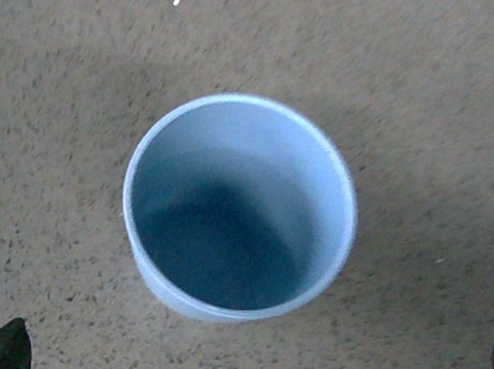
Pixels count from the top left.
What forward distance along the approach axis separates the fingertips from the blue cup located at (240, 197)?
0.153 metres
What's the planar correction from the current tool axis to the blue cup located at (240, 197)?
right 0.007 metres, then down 0.050 metres
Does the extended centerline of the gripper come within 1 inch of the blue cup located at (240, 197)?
no
